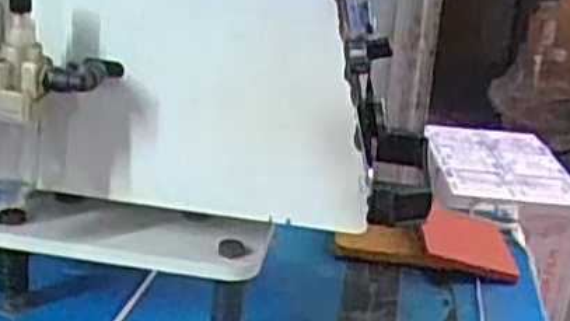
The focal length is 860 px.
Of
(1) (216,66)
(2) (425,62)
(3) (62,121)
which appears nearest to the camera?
(1) (216,66)

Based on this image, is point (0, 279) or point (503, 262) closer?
point (0, 279)

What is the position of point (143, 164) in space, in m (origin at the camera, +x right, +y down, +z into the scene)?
(-0.088, 0.003, 0.534)

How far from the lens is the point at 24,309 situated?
592 mm

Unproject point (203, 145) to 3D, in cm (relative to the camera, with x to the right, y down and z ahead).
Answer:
(-4.9, -0.9, 51.7)

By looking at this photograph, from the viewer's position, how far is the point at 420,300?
0.660 meters

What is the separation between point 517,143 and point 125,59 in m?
1.909

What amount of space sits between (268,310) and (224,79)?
0.207 meters

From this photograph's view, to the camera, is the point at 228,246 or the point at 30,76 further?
the point at 228,246

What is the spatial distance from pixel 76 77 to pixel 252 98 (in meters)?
0.102

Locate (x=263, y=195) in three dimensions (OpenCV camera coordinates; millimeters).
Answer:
(-13, 21, 529)

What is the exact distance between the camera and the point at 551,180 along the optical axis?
2.066 m

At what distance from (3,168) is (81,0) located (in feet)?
0.391

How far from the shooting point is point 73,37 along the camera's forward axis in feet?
1.705

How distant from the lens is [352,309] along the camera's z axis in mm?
632

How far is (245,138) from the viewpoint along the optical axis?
505mm

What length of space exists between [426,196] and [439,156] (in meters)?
1.615

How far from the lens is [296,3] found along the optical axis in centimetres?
47.3

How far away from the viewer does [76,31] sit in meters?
0.518

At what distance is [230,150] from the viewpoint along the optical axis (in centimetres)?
51.3

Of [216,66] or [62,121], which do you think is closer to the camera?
[216,66]

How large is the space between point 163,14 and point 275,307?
0.815ft

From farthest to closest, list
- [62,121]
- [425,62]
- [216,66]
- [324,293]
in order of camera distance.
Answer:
[425,62] → [324,293] → [62,121] → [216,66]
